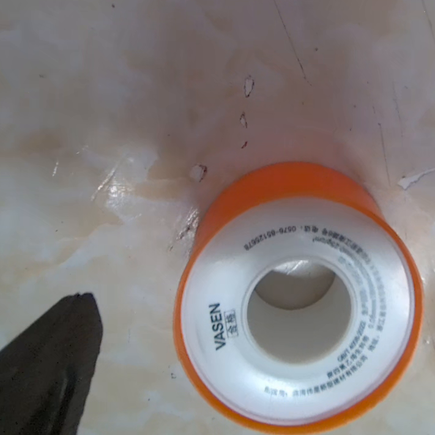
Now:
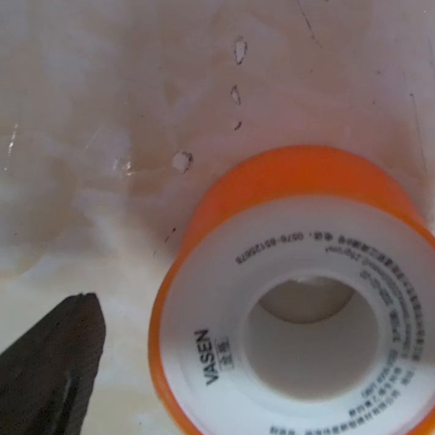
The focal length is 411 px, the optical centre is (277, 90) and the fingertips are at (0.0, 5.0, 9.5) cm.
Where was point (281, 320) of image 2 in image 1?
[274, 305]
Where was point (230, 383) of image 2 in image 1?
[235, 349]
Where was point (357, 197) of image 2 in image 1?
[338, 200]
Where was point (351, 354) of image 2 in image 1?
[329, 327]
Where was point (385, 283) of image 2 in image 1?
[356, 267]
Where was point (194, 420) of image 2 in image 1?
[205, 380]
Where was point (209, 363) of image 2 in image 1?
[219, 332]
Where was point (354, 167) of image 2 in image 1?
[335, 178]
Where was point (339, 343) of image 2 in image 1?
[320, 319]
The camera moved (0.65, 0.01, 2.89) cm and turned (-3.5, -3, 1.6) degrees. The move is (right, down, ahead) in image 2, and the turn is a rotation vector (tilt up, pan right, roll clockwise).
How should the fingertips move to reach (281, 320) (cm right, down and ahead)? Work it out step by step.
In image 1: (274, 305)
Lens distortion: small
Without the rotation = (274, 305) rotated by (3.5, 3, -1.6) degrees = (301, 274)
Parallax in y = 274 - 320 = -46 px
Pixels from centre = 274 - 90 = 184 px
Depth = (focal length × move down - pixels from centre × move ahead) / parallax = (411 × 0.01 - 184 × 2.89) / (-46) = (4.11 - 531.76) / (-46) = -527.65 / (-46) = 11.5 cm
Right of the camera ≈ 0.1 cm
Down from the camera ≈ 6.0 cm
Offset = (right, down, depth) - fingertips = (0.1, 6.0, 11.5) - (0.0, 5.0, 9.5) = (0.1, 1.0, 2.0) cm
Between the fingers? maybe
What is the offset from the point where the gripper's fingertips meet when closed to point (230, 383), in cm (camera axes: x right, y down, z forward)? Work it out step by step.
In image 1: (235, 349)
Lens distortion: small
Without the rotation = (235, 349) rotated by (3.5, 3, -1.6) degrees = (264, 315)
Parallax in y = 315 - 383 = -68 px
Pixels from centre = 315 - 90 = 225 px
Depth = (focal length × move down - pixels from centre × move ahead) / parallax = (411 × 0.01 - 225 × 2.89) / (-68) = (4.11 - 650.25) / (-68) = -646.14 / (-68) = 9.5 cm
Right of the camera ≈ -1.1 cm
Down from the camera ≈ 6.3 cm
Offset = (right, down, depth) - fingertips = (-1.1, 6.3, 9.5) - (0.0, 5.0, 9.5) = (-1.1, 1.3, 0.0) cm
Between the fingers? maybe
